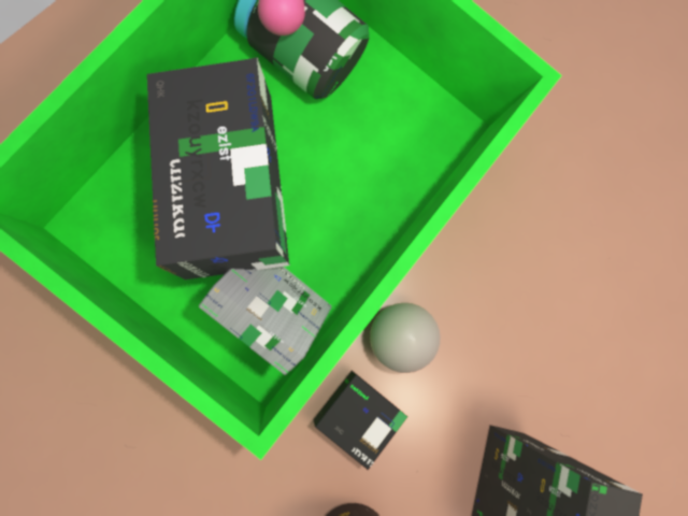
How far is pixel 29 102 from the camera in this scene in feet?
1.635

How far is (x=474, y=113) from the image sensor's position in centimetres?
54.4

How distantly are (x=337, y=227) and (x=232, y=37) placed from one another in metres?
0.228

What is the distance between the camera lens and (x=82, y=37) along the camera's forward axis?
0.511 m

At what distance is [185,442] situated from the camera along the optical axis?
1.577 ft

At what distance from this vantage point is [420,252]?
1.319ft

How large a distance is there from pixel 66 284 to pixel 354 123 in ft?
1.027

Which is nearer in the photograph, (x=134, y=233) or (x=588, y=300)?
(x=134, y=233)

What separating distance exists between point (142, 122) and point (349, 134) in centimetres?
21.0

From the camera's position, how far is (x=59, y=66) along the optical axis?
50.5 centimetres

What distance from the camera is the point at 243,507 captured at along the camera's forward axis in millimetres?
480

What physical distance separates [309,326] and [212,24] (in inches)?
12.24

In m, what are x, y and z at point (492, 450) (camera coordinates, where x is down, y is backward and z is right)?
(0.189, -0.492, 0.146)

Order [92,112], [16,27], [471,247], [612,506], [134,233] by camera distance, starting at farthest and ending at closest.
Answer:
[16,27], [471,247], [134,233], [92,112], [612,506]

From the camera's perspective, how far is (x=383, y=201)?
0.524 metres

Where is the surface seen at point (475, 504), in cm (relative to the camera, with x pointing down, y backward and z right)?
(24.5, -49.8, 13.1)

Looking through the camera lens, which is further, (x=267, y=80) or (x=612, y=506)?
(x=267, y=80)
